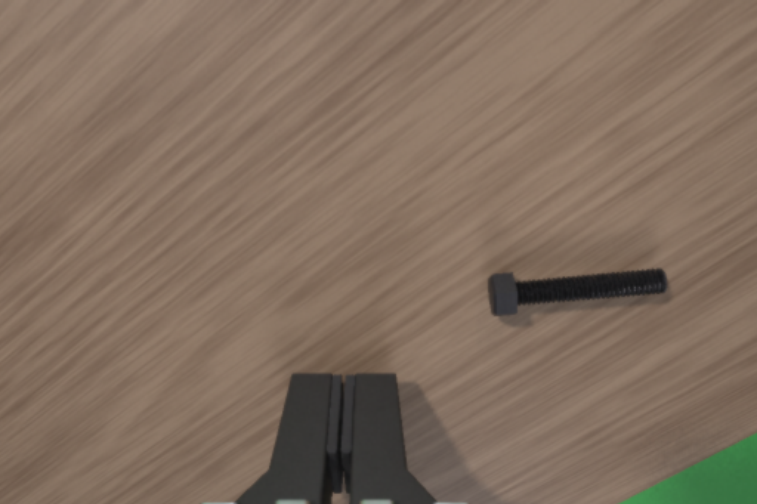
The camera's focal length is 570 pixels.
Operator: need to line the fingers up with the bolt, which way, left or right? Tell me briefly.
Robot: The bolt? right.
Operator: Right or left: which way to slide the gripper toward the spot at (271, 309)? Tell me briefly.
Robot: Left.
Operator: from the fingertips, is the spot at (343, 365) under 0.02m away
Answer yes or no.
Robot: Yes.
Operator: How far is it, along the gripper's heading, from the fingertips to the bolt? A rough figure will do. Tell me briefly.
Robot: About 0.01m.
